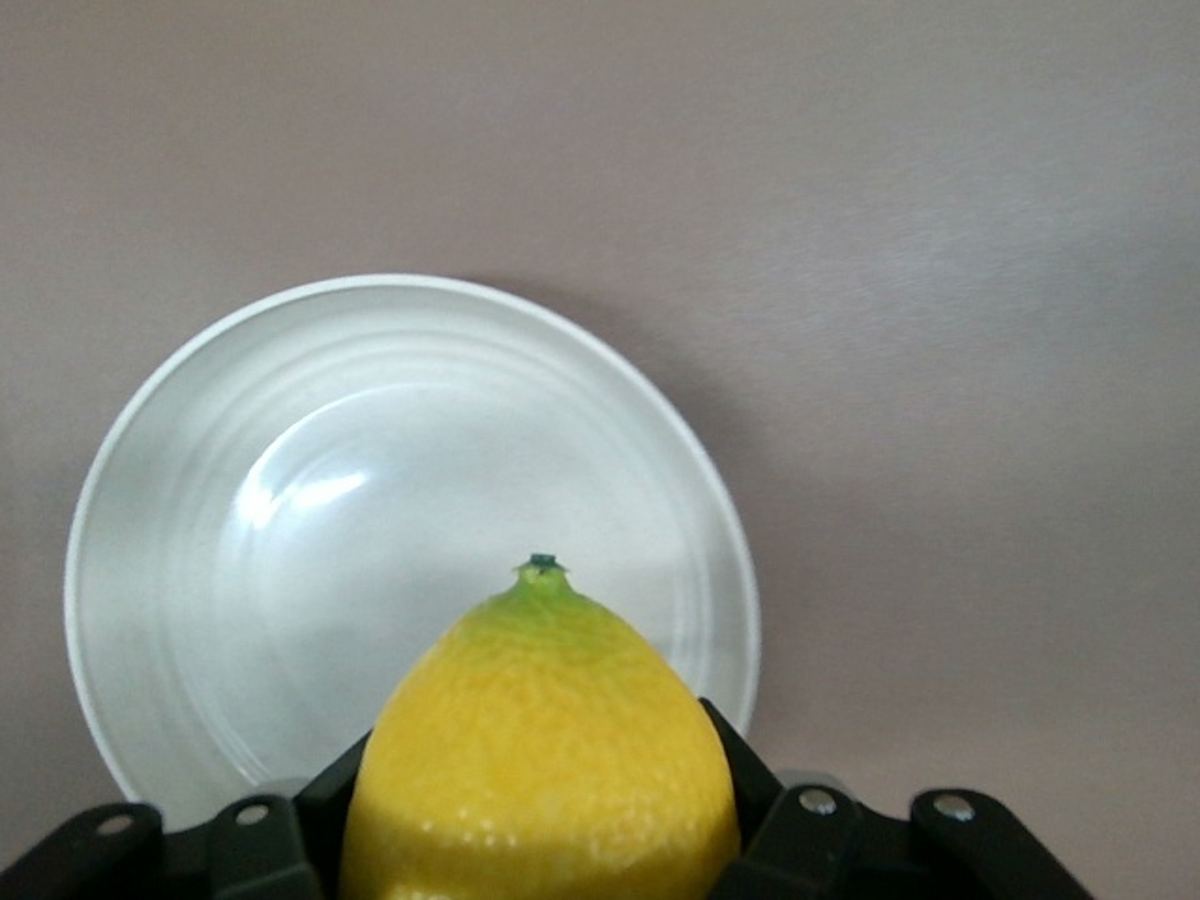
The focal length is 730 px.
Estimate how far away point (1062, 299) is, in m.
0.200
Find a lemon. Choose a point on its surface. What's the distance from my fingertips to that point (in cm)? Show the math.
Where the fingertips would meet: at (556, 717), depth ≈ 16.4 cm
Lemon: at (544, 760), depth ≈ 9.9 cm
Ahead = object depth - fingertip depth = 9.9 - 16.4 = -6.5 cm
Right of the fingertips ≈ 0.3 cm
Down from the fingertips ≈ -1.8 cm
Straight-line distance = √(ahead² + right² + down²) = √((-6.5)² + 0.3² + (-1.8)²) = 6.8 cm
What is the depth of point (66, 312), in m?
0.223
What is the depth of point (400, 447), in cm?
21.2
